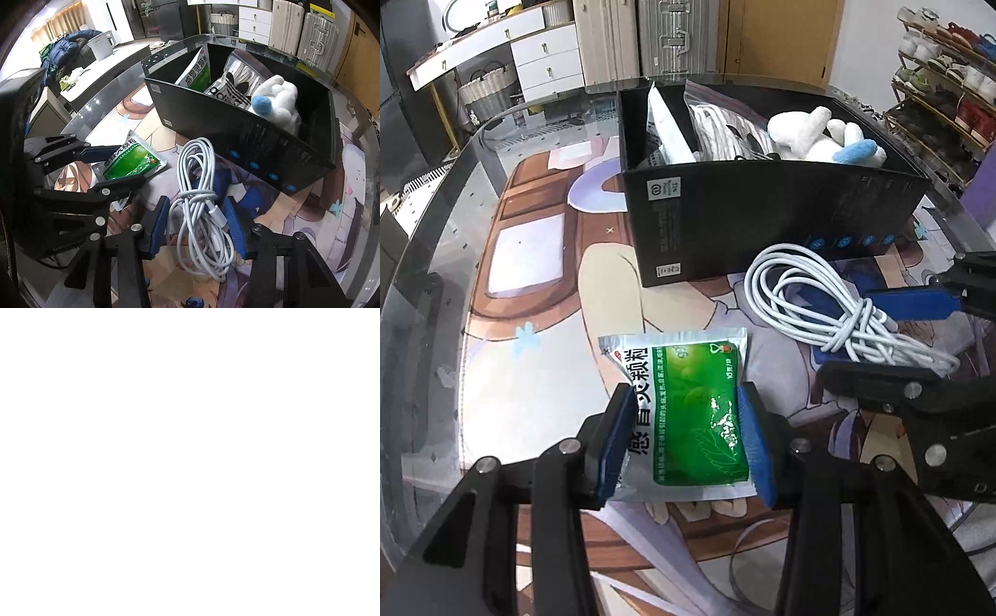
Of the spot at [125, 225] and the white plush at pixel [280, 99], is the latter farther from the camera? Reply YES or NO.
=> NO
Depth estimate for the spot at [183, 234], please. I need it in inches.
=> approximately 4.6 inches
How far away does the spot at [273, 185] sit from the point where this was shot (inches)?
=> approximately 5.2 inches
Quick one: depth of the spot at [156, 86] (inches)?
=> approximately 4.6 inches
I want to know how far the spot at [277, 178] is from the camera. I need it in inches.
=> approximately 4.6 inches
